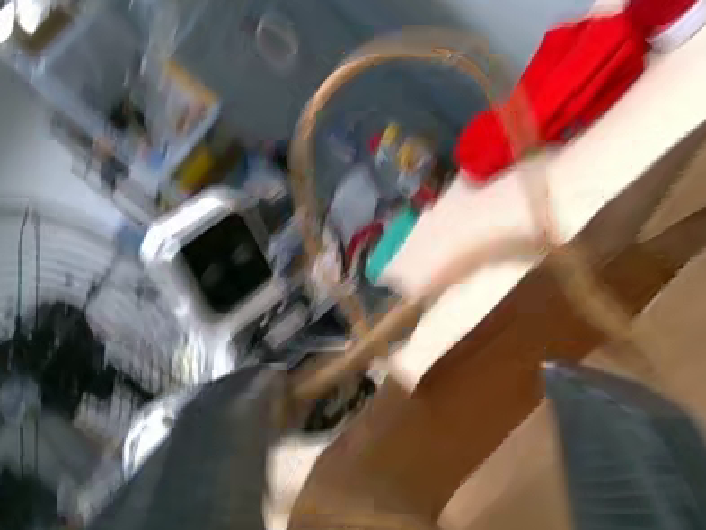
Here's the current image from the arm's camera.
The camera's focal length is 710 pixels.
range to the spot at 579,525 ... 3.5 inches
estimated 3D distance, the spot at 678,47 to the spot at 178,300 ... 21.1 inches
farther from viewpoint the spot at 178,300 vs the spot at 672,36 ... the spot at 672,36
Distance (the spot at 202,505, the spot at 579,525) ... 1.9 inches
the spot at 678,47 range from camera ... 24.8 inches
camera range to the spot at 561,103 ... 28.0 inches
